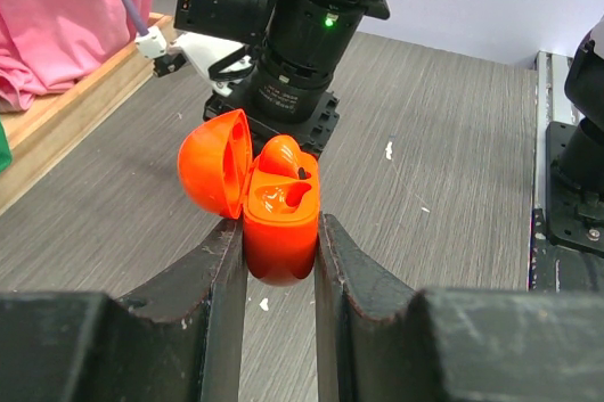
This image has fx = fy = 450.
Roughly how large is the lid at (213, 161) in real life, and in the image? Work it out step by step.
Real span ≈ 2.8 cm
Endpoints: (204, 209), (224, 114)
Apparent span = √((224 - 204)² + (209 - 114)²) = 97 px
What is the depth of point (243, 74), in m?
0.355
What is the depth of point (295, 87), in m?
0.315
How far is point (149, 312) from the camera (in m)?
0.067
